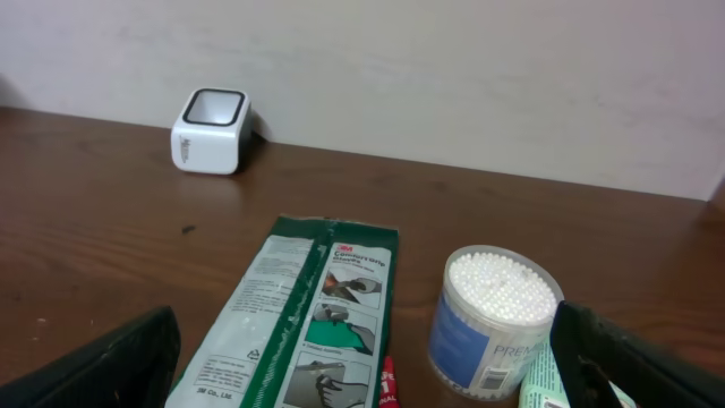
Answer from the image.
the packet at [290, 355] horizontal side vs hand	left
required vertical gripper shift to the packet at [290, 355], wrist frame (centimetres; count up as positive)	-13.3
